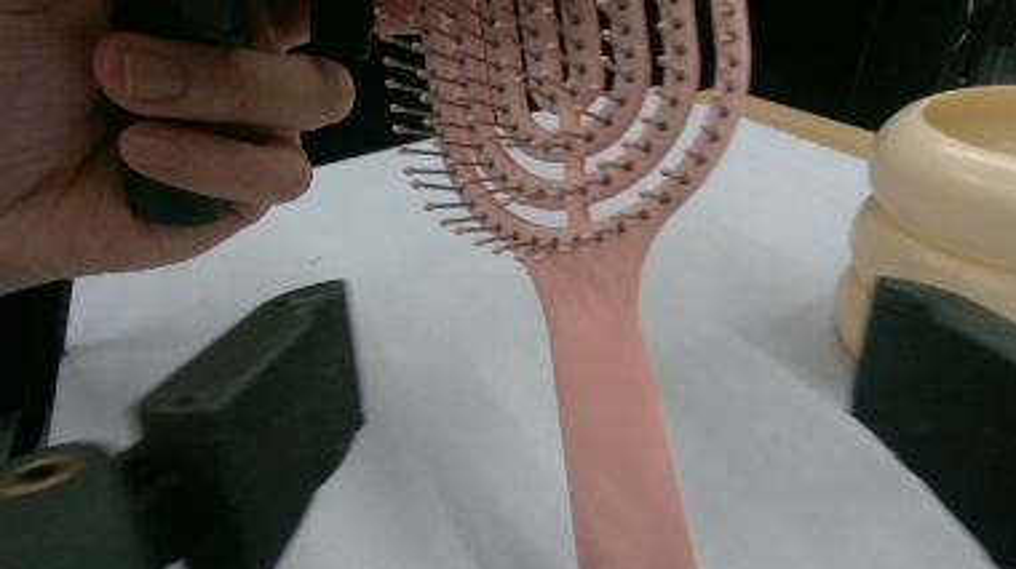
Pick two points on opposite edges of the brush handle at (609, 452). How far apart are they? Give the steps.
Physical span ≈ 2.2 cm
Opposite edges: (569, 460), (666, 442)
Span in pixels = √((666 - 569)² + (460 - 442)²) = 99 px
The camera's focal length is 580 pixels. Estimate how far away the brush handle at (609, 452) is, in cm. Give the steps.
Depth = focal length · physical span / span in pixels = 580 · 2.2 / 99 = 12.9 cm
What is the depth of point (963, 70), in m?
1.255
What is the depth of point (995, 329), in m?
0.085
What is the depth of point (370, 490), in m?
0.215
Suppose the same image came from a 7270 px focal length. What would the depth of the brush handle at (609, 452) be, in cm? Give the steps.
Depth = focal length · physical span / span in pixels = 7270 · 2.2 / 99 = 161.6 cm
